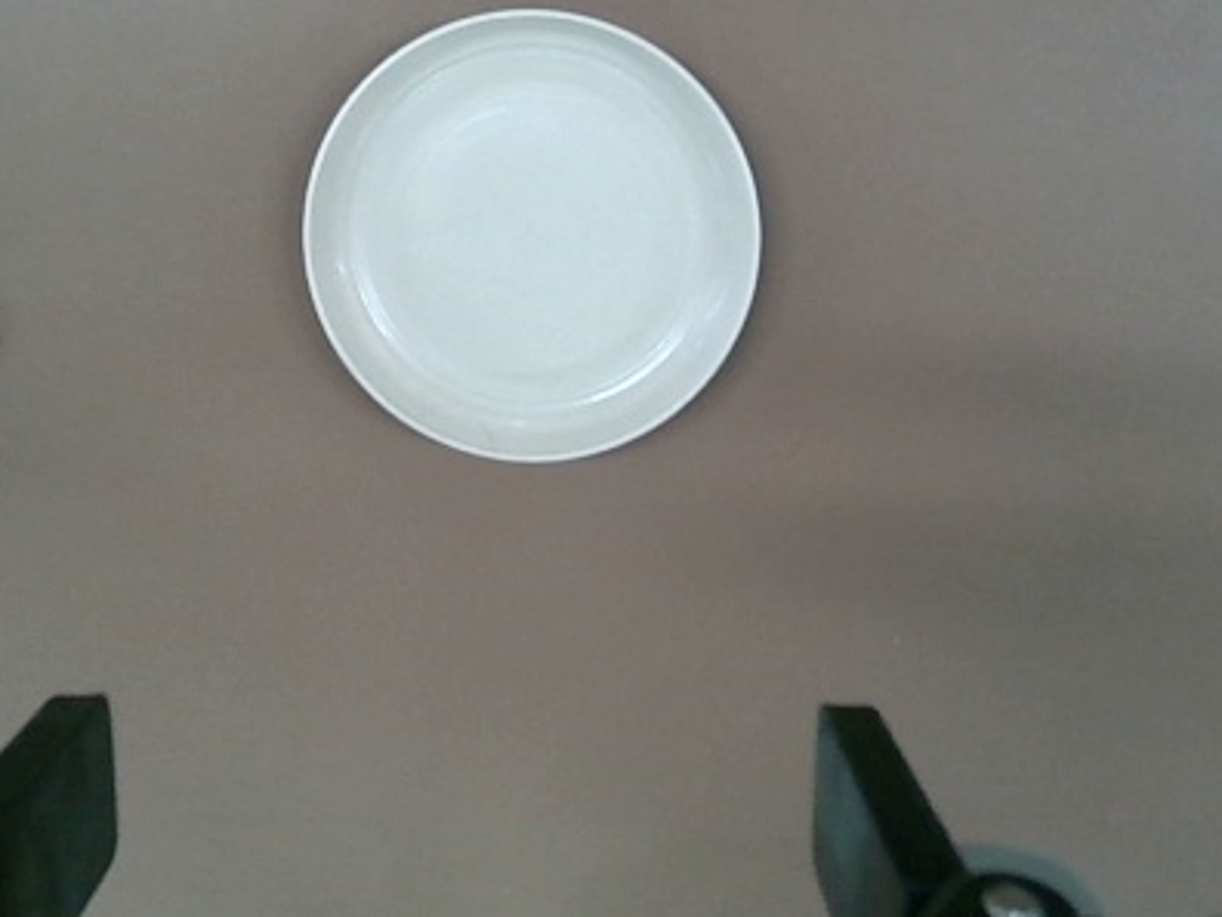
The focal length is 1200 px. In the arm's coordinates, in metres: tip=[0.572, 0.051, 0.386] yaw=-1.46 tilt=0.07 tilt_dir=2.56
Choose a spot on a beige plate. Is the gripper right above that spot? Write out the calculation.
Beige plate: pixel (532, 233)
Spot straight below the gripper: (559, 282)
Gap right in the image ≈ -0.012 m
Gap up in the image ≈ 0.022 m
Image right, in the arm's axes = (cos(yaw), sin(yaw)) = (cos(-1.46), sin(-1.46)) = (0.111, -0.994)
Image up, in the arm's axes = (-sin(yaw), cos(yaw)) = (0.994, 0.111)
Move = gap right · image right + gap up · image up = -0.012 · (0.111, -0.994) + 0.022 · (0.994, 0.111) = (0.021, 0.014) m
Target = tip + move = (0.572, 0.051) + (0.021, 0.014) = (0.593, 0.065) m
Distance to move = √(0.021² + 0.014²) = 0.025 m
Lined up (within 0.02 m)? 0.025 ≥ 0.02, so no
